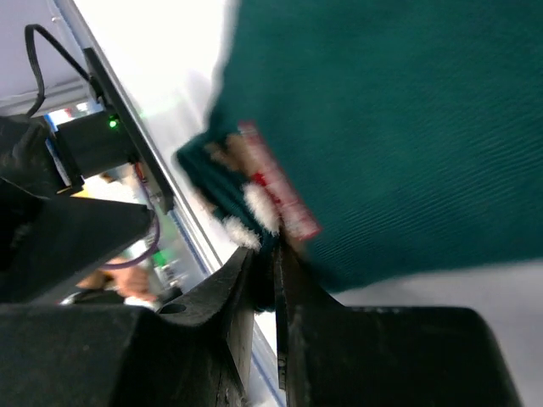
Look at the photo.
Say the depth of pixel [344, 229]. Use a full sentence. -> From where the picture was taken, pixel [344, 229] is about 4 in away.
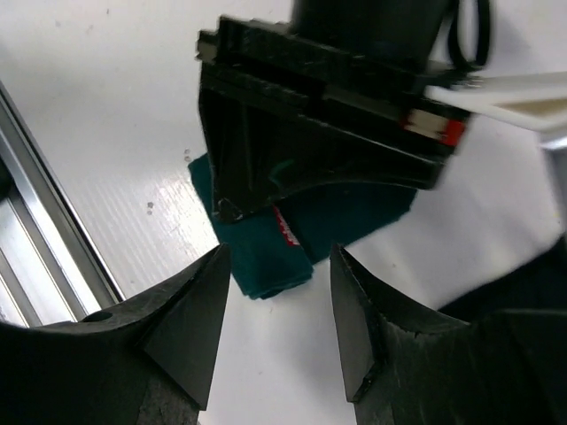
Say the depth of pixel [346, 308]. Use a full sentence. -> From where the picture was taken, pixel [346, 308] is about 4 in away.
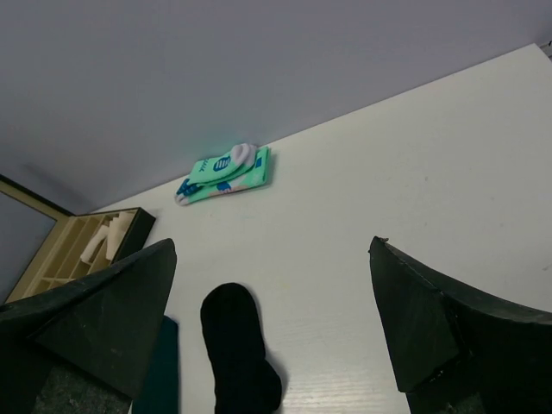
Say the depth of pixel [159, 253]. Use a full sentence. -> From where the picture was taken, pixel [159, 253] is about 5 in away.
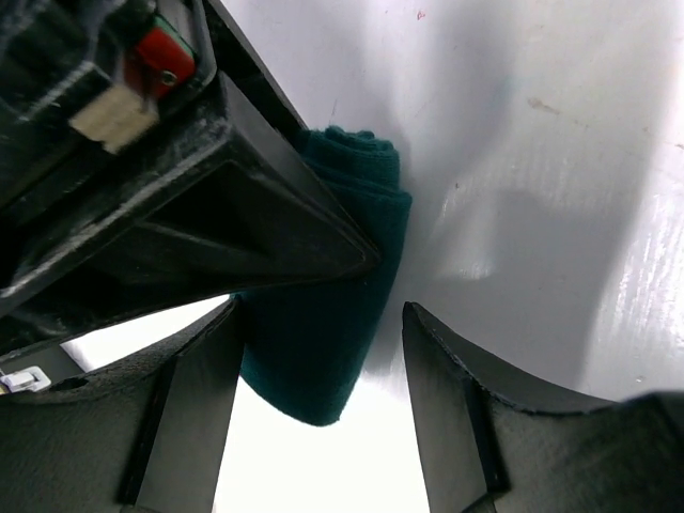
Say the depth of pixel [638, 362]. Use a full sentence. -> From where the picture was taken, pixel [638, 362] is about 5 in away.
